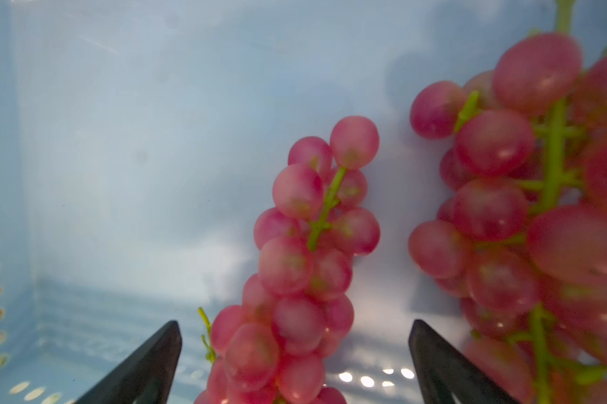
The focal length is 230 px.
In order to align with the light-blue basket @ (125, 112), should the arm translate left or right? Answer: Left
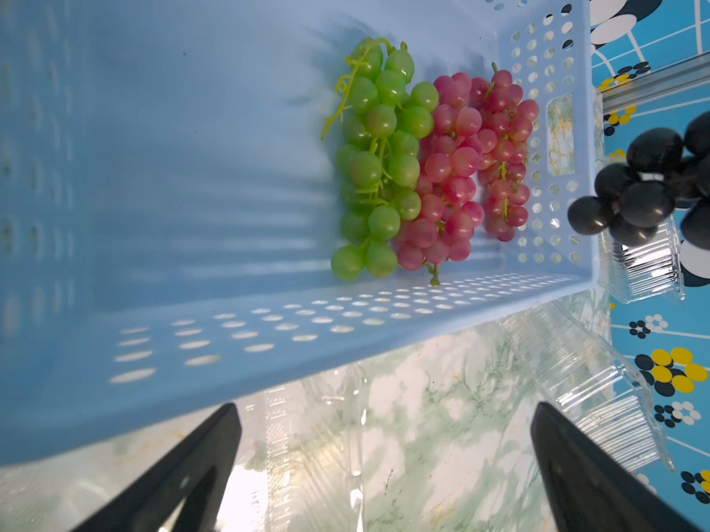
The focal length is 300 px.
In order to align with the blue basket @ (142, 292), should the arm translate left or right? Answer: Left
